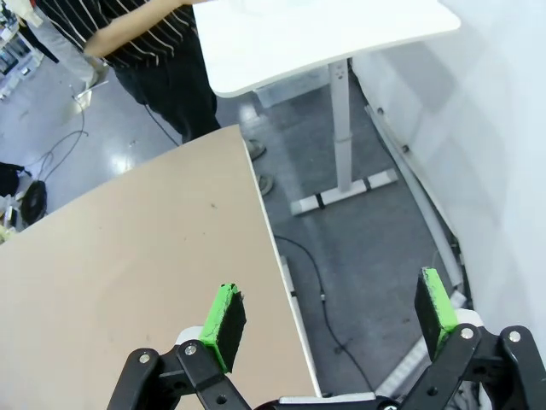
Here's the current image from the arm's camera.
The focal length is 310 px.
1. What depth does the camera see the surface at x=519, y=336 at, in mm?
roughly 68 mm
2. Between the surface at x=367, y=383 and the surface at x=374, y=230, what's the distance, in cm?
roughly 66.4 cm
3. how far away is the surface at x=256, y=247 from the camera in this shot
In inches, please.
roughly 17.6 in
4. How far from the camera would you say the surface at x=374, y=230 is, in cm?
roughly 132.2 cm
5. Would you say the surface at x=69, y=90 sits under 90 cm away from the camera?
no
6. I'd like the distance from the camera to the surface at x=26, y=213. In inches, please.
roughly 65.6 in
